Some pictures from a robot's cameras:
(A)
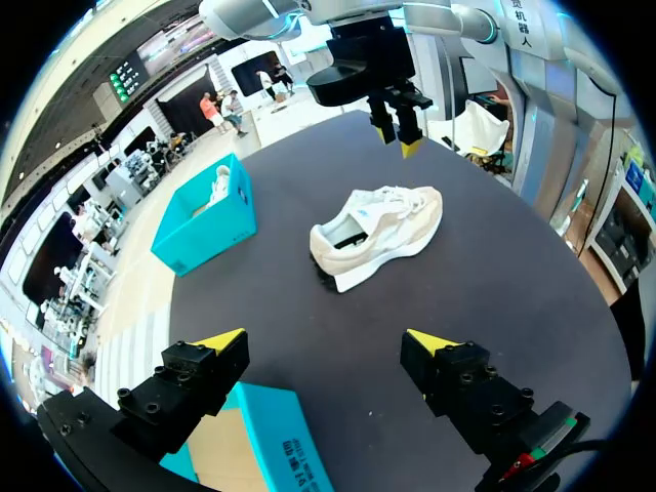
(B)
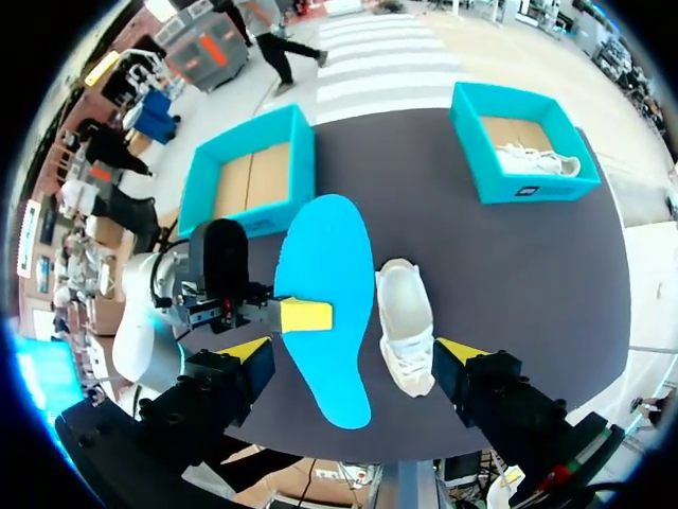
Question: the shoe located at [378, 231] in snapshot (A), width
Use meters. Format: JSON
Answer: {"value_m": 0.138}

